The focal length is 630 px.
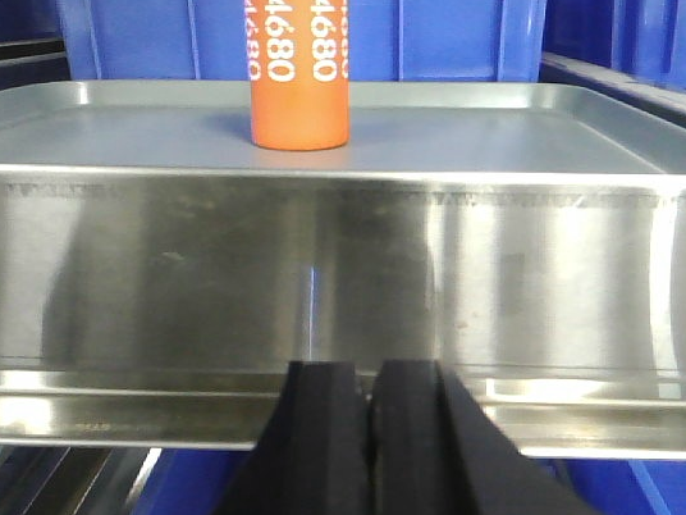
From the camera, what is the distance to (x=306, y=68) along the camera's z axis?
10.77 inches

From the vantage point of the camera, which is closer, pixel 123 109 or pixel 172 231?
pixel 172 231

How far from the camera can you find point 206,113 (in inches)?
15.71

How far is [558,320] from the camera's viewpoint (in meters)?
0.201

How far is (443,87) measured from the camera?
1.374 feet

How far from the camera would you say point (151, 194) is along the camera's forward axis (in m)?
0.201

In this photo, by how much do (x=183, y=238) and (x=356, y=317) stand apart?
62mm

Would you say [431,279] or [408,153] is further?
[408,153]

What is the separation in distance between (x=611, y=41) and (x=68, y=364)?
51.6 cm

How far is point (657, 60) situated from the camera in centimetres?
53.7

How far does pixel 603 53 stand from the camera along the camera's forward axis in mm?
567

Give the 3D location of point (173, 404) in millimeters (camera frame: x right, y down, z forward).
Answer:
(-60, 52, 232)

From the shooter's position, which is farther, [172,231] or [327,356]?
[327,356]

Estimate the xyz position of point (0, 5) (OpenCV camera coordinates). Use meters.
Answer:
(-0.443, -0.327, 0.831)

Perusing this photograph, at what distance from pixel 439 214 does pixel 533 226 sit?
3.0 cm

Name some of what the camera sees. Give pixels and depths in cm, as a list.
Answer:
- orange capacitor (295, 51): 27.0 cm

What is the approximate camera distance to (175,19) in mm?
423
